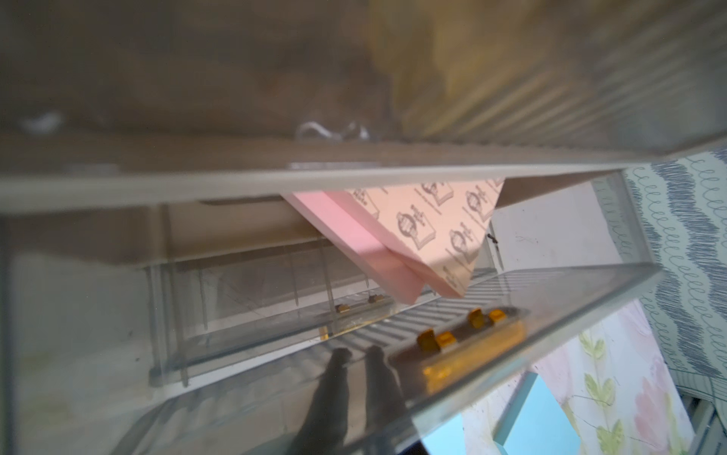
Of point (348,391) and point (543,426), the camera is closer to point (348,391).
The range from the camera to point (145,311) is 0.153 m.
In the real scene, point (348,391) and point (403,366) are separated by 0.024 m, point to point.
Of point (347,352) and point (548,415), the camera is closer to point (347,352).
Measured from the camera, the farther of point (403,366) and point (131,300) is point (131,300).
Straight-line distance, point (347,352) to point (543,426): 0.237 m.
